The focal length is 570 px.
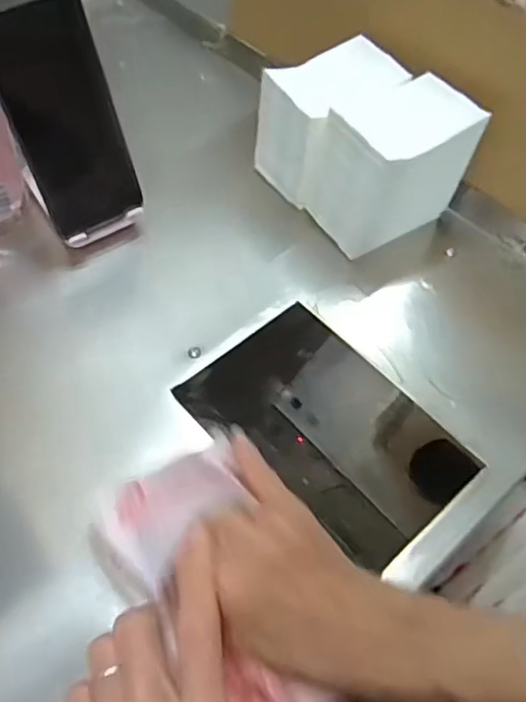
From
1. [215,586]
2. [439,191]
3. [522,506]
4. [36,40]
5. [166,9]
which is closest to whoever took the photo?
[215,586]

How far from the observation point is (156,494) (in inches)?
12.70

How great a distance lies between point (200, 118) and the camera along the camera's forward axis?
558 millimetres

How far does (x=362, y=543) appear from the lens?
0.46m

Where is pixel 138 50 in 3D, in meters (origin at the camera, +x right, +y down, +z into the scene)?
(-0.140, -0.339, 0.623)

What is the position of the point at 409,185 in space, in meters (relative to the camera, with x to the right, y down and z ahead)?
(0.105, -0.120, 0.419)

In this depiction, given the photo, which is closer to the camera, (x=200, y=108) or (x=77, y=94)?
(x=77, y=94)

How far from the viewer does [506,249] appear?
0.49 metres

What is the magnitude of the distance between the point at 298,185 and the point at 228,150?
0.331 feet

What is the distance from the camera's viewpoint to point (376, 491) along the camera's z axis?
53.5 centimetres

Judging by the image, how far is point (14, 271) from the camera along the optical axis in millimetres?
492

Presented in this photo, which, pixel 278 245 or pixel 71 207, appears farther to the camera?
pixel 278 245

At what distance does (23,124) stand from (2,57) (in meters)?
0.04

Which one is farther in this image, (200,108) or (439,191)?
(200,108)

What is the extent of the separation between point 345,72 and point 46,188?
0.824ft

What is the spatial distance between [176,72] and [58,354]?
13.36 inches

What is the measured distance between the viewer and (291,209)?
50.0cm

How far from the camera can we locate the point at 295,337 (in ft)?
1.84

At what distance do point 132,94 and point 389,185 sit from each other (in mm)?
321

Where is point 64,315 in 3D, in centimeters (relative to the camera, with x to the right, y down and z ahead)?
(-17.1, -3.1, 48.0)

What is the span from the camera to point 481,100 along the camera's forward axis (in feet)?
1.45

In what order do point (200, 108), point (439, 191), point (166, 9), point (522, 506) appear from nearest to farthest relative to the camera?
point (522, 506)
point (439, 191)
point (200, 108)
point (166, 9)
